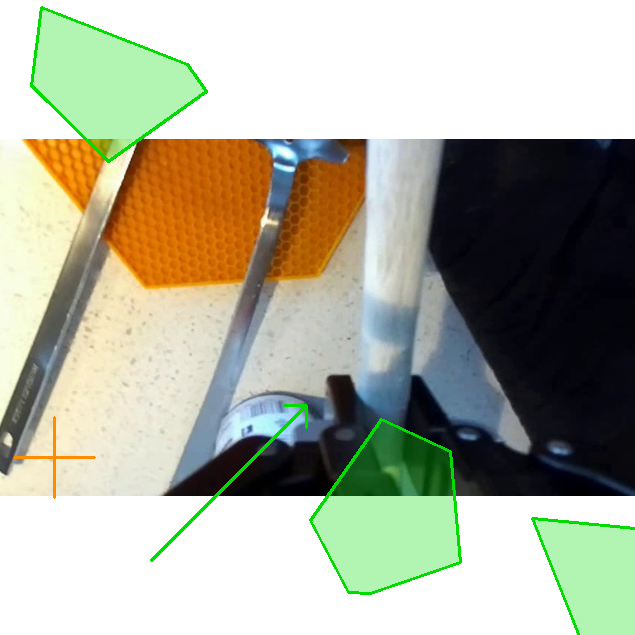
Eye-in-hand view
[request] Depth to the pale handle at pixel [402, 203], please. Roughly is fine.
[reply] 124 mm
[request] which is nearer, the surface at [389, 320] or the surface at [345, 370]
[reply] the surface at [389, 320]
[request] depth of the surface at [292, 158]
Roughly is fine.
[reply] 263 mm
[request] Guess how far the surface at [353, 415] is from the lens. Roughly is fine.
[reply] 139 mm
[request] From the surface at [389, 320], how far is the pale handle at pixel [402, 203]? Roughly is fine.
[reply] 29 mm
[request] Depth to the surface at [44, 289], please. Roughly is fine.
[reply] 287 mm
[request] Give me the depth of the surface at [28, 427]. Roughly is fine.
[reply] 318 mm
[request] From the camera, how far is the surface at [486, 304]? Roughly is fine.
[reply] 289 mm
